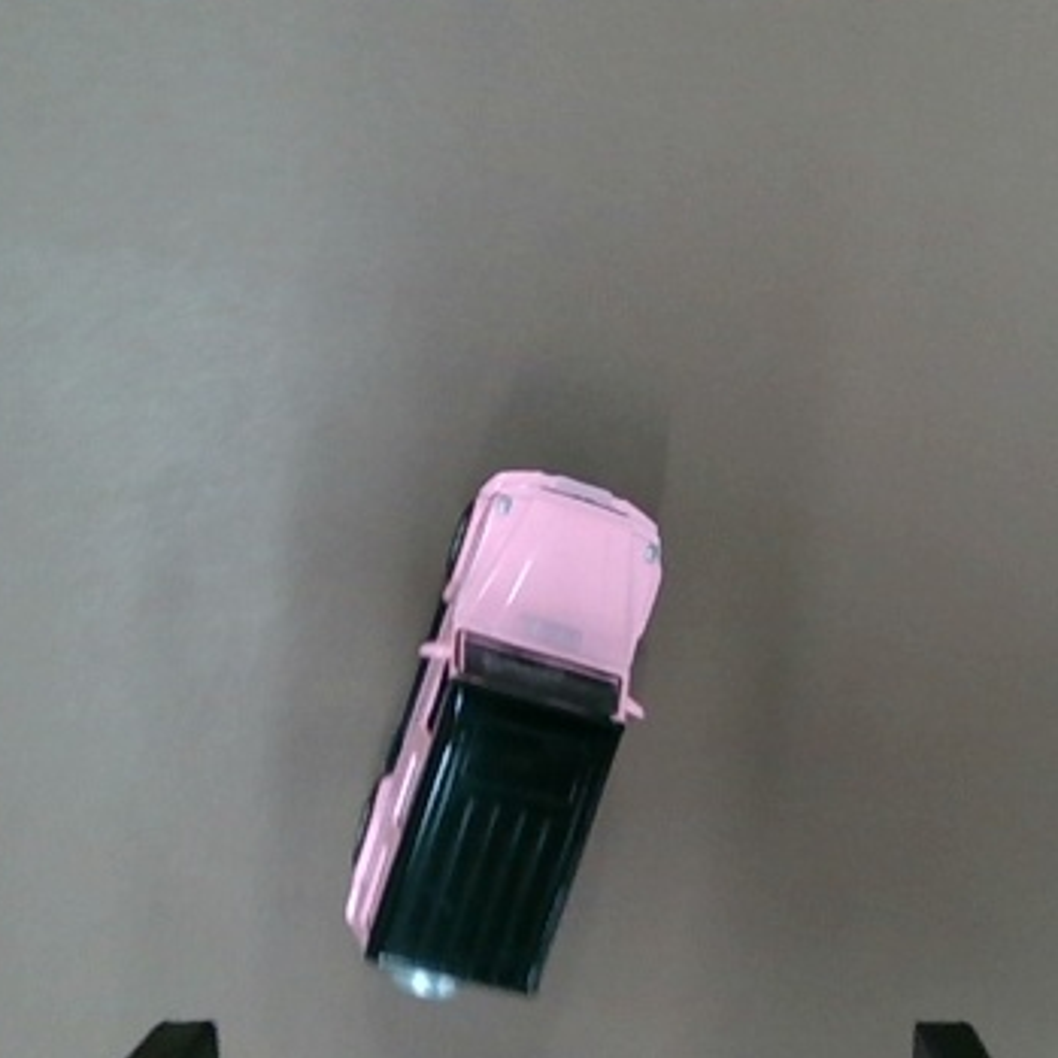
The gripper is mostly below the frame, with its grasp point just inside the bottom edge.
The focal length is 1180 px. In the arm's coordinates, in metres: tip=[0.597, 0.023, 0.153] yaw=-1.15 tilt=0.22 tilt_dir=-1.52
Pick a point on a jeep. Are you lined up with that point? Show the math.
Jeep: pixel (507, 780)
Spot straight below the gripper: (498, 788)
Offset right in the picture ≈ 0.002 m
Offset up in the picture ≈ 0.001 m
Picture right, in the arm's axes = (cos(yaw), sin(yaw)) = (cos(-1.15), sin(-1.15)) = (0.408, -0.913)
Picture up, in the arm's axes = (-sin(yaw), cos(yaw)) = (0.913, 0.408)
Move = offset right × picture right + offset up × picture up = 0.002 × (0.408, -0.913) + 0.001 × (0.913, 0.408) = (0.002, -0.001) m
Goal = tip + move = (0.597, 0.023) + (0.002, -0.001) = (0.599, 0.022) m
Distance to move = √(0.002² + (-0.001)²) = 0.002 m
Lined up (within 0.02 m)? 0.002 < 0.02, so yes
